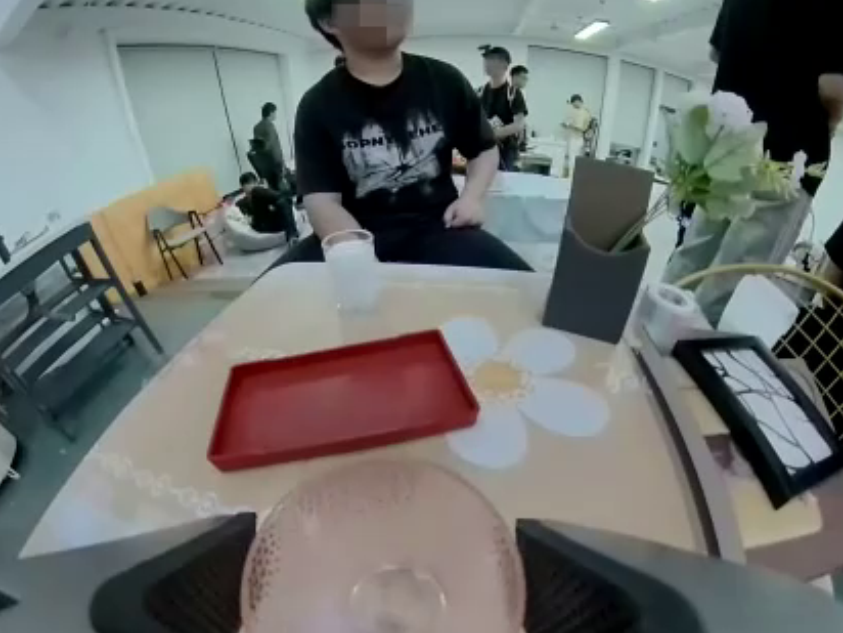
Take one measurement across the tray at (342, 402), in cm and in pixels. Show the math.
True span ≈ 20.7 cm
Edge pixels: (215, 422), (463, 377)
Span in pixels = √((463 − 215)² + (422 − 377)²) = 252 px
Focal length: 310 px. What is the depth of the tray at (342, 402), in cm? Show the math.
Depth = focal length × true span ÷ span in pixels = 310 × 20.7 ÷ 252 = 25.5 cm
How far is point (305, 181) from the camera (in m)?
0.674
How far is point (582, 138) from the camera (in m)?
3.412
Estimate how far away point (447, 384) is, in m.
0.250
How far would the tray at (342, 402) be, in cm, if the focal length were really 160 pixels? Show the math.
Depth = focal length × true span ÷ span in pixels = 160 × 20.7 ÷ 252 = 13.1 cm
